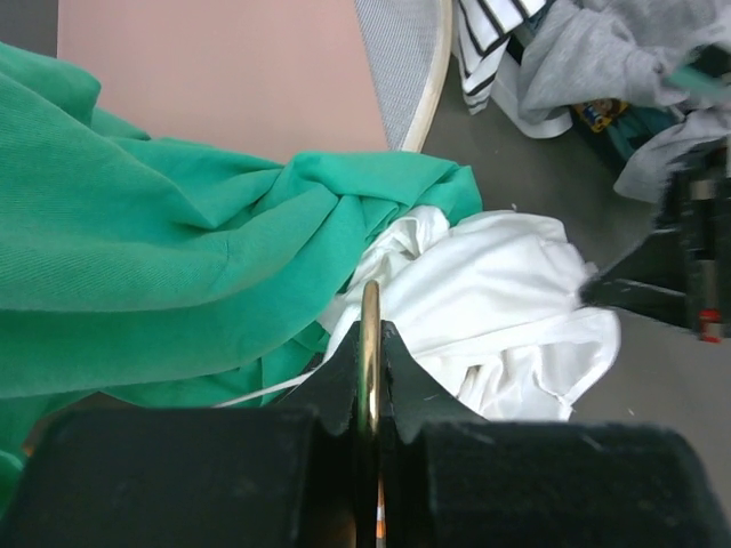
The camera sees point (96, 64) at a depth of 33.9 centimeters.
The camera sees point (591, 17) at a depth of 30.9 centimeters.
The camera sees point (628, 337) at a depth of 34.5 centimeters.
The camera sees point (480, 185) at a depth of 36.7 centimeters.
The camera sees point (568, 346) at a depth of 31.4 centimeters.
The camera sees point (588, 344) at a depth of 31.5 centimeters.
